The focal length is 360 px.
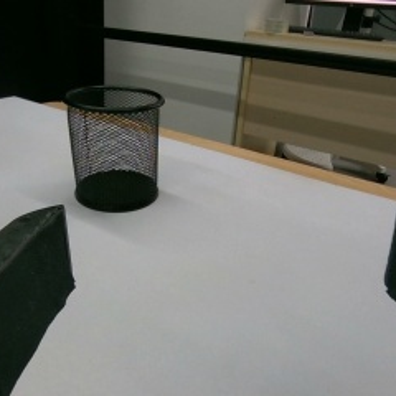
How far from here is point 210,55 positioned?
1.50 m

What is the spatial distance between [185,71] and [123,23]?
37.2 centimetres

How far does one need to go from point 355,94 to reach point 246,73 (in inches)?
17.00

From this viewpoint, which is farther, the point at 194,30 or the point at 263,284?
the point at 194,30

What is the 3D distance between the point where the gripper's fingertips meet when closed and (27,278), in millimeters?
59

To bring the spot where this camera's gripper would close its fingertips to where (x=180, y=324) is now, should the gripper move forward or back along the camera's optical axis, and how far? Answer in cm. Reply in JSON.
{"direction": "forward", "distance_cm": 10.5}

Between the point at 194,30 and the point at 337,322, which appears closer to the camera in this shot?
the point at 337,322

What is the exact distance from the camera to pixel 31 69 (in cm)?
151.8

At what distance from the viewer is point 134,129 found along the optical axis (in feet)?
0.99

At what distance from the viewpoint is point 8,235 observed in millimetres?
76

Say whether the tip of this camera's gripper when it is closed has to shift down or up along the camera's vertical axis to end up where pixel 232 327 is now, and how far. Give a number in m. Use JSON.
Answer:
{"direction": "down", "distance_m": 0.072}

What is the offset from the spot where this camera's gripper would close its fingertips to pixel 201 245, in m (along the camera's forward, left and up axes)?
(0.182, 0.005, -0.032)

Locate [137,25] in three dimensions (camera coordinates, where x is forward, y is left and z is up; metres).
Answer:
(1.585, 0.267, 0.767)

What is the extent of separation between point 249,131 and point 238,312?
1.42 meters

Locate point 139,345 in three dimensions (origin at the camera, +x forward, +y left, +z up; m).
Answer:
(0.201, 0.033, -0.083)

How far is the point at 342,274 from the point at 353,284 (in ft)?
0.04

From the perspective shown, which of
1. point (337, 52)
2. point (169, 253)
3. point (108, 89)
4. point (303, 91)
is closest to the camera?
point (169, 253)

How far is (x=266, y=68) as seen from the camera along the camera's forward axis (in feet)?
4.70

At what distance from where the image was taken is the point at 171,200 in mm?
359

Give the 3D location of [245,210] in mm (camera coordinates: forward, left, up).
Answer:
(352, -46, -12)

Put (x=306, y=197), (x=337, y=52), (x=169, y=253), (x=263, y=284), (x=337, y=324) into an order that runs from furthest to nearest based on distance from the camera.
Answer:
(x=337, y=52) > (x=306, y=197) > (x=169, y=253) > (x=263, y=284) > (x=337, y=324)

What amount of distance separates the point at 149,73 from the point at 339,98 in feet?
2.79

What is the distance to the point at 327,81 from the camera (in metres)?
1.34

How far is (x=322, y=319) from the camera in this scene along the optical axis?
0.751 ft

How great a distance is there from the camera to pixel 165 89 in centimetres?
166.1

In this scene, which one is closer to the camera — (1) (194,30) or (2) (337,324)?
(2) (337,324)

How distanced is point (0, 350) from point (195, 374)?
0.476ft
